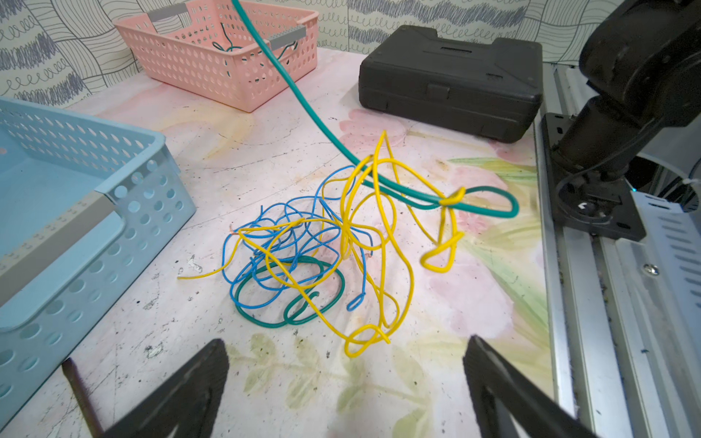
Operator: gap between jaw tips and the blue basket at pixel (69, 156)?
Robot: 0.379m
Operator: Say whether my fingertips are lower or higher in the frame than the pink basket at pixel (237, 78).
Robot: lower
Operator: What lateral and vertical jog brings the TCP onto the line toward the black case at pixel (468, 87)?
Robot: right: 0.150m; up: 0.081m
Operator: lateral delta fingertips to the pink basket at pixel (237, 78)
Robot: left: 0.149m
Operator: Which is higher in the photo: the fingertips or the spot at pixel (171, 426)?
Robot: the fingertips
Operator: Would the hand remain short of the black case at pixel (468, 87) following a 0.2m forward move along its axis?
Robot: yes
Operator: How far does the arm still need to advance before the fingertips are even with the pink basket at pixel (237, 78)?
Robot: 0.320m
